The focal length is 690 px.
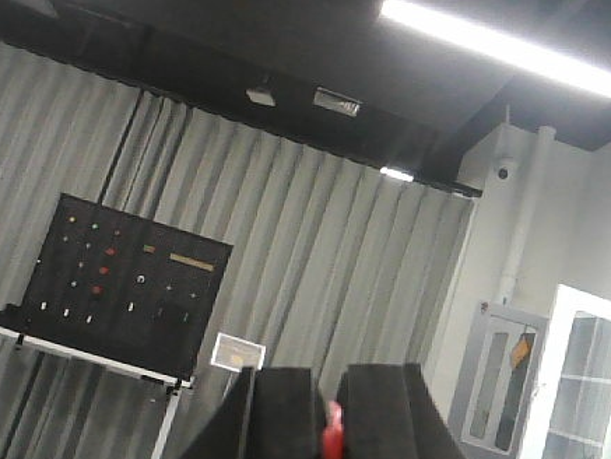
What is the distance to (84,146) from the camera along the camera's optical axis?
4299mm

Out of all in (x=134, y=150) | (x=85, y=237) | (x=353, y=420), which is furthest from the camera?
(x=134, y=150)

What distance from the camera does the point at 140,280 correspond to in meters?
3.58

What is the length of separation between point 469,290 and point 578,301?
5.826 feet

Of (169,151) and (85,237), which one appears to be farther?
(169,151)

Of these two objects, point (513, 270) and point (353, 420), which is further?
point (513, 270)

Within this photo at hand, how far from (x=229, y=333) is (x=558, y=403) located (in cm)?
223.1

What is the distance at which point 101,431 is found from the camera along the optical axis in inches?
158.44

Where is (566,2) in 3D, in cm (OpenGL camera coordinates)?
(128.7, 111.9, -339.5)

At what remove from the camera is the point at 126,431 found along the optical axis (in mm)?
4039

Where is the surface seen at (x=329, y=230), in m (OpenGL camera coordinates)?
(0.149, -0.004, -4.357)

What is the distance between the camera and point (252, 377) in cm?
11.7

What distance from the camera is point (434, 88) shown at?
12.470 ft

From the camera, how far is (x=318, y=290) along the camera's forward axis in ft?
14.14

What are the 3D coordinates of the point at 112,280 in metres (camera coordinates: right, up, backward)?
(-0.982, -0.260, -3.563)

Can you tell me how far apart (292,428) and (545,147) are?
4570mm

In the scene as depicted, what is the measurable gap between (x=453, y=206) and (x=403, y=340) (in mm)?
932

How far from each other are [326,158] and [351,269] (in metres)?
0.73

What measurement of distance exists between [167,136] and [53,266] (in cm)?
118.2

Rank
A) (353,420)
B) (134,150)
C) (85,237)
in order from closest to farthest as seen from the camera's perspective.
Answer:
(353,420)
(85,237)
(134,150)

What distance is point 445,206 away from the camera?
14.632 ft

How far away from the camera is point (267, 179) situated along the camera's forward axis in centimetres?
437.1

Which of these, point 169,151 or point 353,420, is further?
point 169,151
